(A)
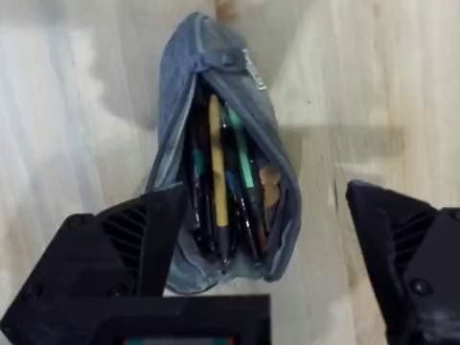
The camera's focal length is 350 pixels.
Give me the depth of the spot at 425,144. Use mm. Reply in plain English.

The distance from the camera to the spot at 425,144 is 317 mm.

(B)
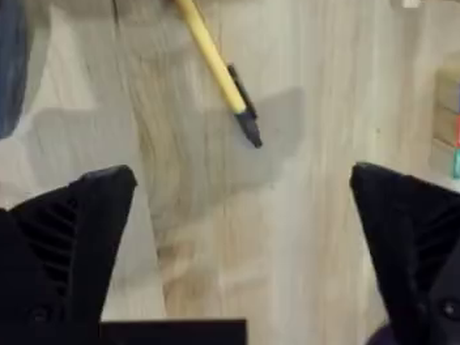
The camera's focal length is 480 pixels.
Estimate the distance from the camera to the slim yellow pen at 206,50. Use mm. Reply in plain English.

Judging by eye, the slim yellow pen at 206,50 is 306 mm from the camera.

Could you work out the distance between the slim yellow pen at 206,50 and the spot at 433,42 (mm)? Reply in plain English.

The actual distance between the slim yellow pen at 206,50 and the spot at 433,42 is close to 188 mm.

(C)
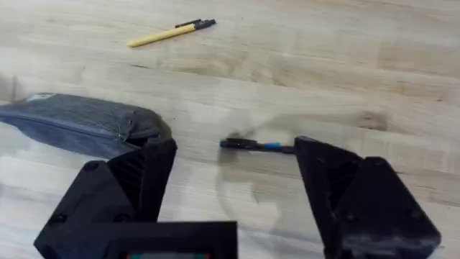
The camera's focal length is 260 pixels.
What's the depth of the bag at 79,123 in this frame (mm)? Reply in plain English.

Judging by eye, the bag at 79,123 is 333 mm from the camera.

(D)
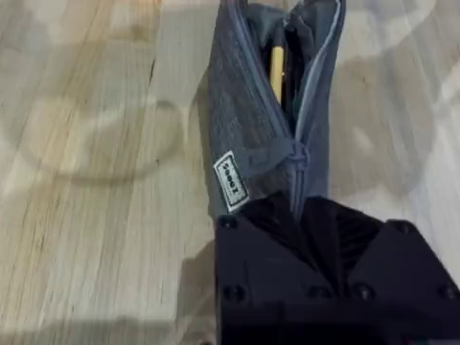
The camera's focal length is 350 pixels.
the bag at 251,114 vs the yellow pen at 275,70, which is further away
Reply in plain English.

From the camera's viewpoint, the farther of the bag at 251,114 and the yellow pen at 275,70 is the yellow pen.

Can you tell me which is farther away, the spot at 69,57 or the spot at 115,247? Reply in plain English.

Depth comparison of the spot at 69,57 and the spot at 115,247: the farther is the spot at 69,57.

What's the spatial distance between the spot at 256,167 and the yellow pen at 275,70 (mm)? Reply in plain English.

In the real scene, the spot at 256,167 and the yellow pen at 275,70 are separated by 86 mm, point to point.

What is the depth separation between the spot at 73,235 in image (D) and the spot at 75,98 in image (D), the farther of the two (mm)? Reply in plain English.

The distance from the camera to the spot at 75,98 in image (D) minus the distance to the spot at 73,235 in image (D) comes out to 50 mm.

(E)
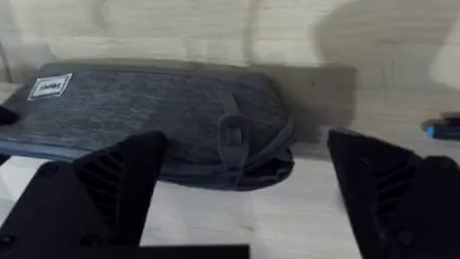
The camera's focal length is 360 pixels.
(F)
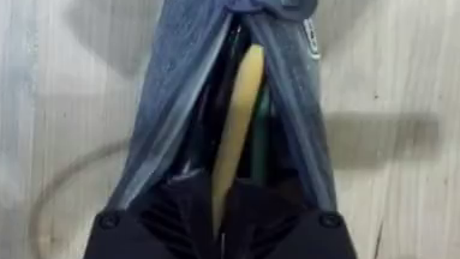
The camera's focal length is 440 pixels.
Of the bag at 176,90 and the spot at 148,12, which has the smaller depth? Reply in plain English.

For the bag at 176,90 versus the spot at 148,12, closer to the camera is the bag at 176,90.

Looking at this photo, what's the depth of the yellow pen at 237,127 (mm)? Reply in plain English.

Along the camera's viewing axis, the yellow pen at 237,127 is 187 mm out.

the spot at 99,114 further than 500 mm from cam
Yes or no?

no

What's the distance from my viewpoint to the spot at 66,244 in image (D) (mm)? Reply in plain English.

The camera's distance to the spot at 66,244 in image (D) comes out to 234 mm.

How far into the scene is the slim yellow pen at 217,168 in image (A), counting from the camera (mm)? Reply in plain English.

Seen from the camera, the slim yellow pen at 217,168 in image (A) lies at a depth of 301 mm.

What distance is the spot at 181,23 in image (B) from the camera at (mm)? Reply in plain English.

The estimated depth of the spot at 181,23 in image (B) from the camera is 302 mm.

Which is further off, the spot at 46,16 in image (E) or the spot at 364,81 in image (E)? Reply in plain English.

Of the pair the spot at 46,16 in image (E) and the spot at 364,81 in image (E), the one farther out is the spot at 46,16 in image (E).

